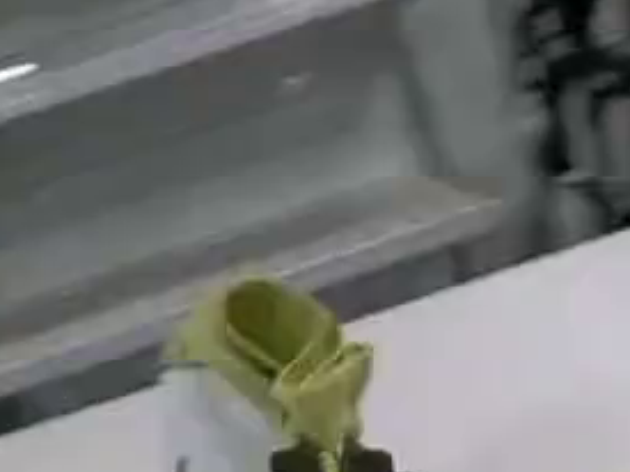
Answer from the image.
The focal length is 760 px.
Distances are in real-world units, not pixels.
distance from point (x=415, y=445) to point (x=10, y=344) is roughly 88.1 centimetres
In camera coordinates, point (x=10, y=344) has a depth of 117.1 centimetres.
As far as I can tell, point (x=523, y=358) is 54.2 centimetres from the camera.
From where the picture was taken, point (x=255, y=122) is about 138.5 centimetres away.
